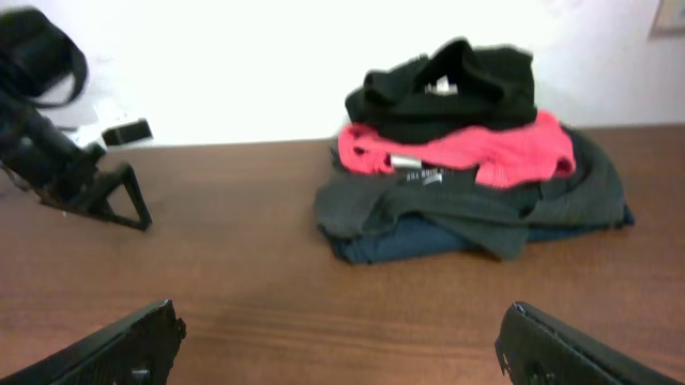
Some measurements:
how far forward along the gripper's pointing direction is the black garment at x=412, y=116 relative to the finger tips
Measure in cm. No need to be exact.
27 centimeters
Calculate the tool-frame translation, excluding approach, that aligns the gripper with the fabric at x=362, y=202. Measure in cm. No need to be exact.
2 centimeters to the right, 8 centimeters down
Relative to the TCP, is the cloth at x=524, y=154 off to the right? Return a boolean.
true
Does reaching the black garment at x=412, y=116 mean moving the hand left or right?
right
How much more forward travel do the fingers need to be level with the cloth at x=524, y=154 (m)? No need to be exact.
0.22 meters
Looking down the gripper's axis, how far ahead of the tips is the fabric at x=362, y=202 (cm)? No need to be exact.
22 centimeters
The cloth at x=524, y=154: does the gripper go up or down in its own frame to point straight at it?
down
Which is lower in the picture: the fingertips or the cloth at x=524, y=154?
the fingertips
